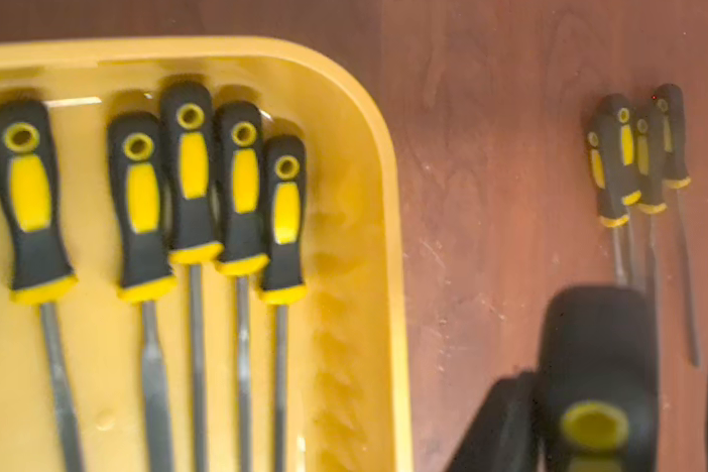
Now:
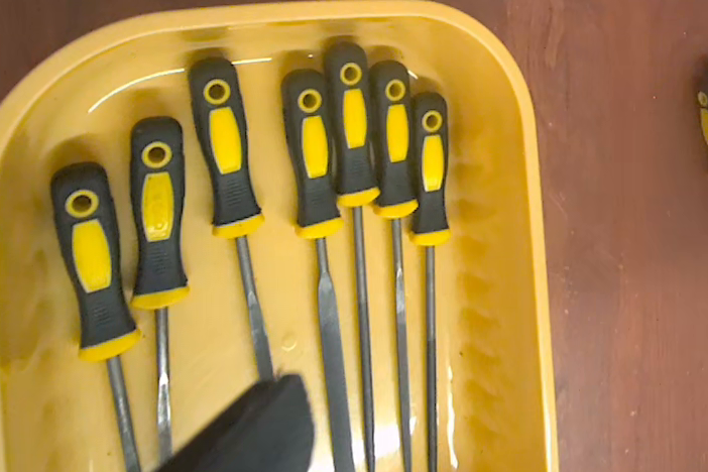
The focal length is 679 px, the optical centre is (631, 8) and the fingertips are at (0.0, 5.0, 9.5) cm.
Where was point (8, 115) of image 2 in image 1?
out of view
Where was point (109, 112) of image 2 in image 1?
out of view
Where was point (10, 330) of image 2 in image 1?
out of view
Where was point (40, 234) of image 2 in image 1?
out of view
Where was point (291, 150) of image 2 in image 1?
[115, 201]
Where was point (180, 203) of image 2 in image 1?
out of view
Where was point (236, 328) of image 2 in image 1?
[37, 408]
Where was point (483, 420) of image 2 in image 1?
out of view
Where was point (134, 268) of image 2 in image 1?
out of view
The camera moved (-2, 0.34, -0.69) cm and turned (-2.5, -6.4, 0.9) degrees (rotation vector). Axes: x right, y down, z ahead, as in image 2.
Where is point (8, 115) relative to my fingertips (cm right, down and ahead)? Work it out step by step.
Same point in image 1: out of view, so can't triangulate
Depth ≈ 17.7 cm
Right of the camera ≈ -16.3 cm
Down from the camera ≈ 2.6 cm
From the fingertips = (right, down, depth) − fingertips = (-16.3, 2.6, 17.7) − (0.0, 5.0, 9.5) = (-16.3, -2.4, 8.2) cm
Between the fingers? no
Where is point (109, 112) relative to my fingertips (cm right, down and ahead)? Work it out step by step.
Same point in image 1: out of view, so can't triangulate
Depth ≈ 23.9 cm
Right of the camera ≈ -18.4 cm
Down from the camera ≈ 3.4 cm
From the fingertips = (right, down, depth) − fingertips = (-18.4, 3.4, 23.9) − (0.0, 5.0, 9.5) = (-18.4, -1.6, 14.4) cm
Between the fingers? no
